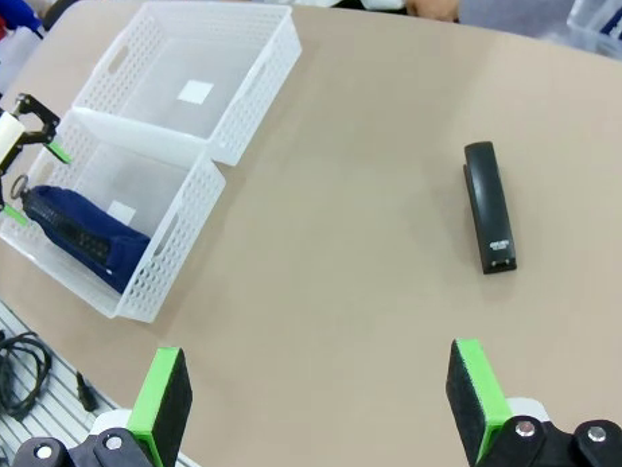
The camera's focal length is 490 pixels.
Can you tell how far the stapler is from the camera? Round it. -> Approximately 17 inches
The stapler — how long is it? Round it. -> Approximately 5 inches
